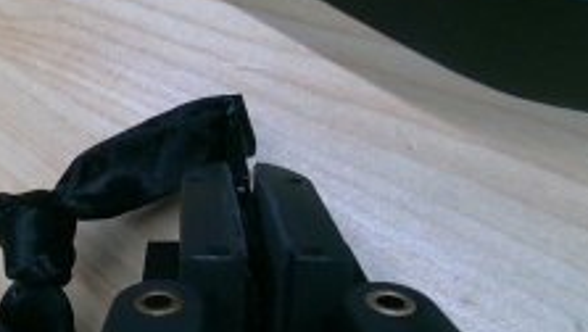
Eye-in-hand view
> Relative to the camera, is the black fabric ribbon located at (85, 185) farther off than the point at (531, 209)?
No.
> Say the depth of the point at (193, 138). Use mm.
About 101 mm.
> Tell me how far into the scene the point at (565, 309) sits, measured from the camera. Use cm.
About 11.8 cm.
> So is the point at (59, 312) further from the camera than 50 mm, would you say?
Yes.
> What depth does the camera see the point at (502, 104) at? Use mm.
About 139 mm.
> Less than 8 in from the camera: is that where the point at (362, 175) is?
Yes.
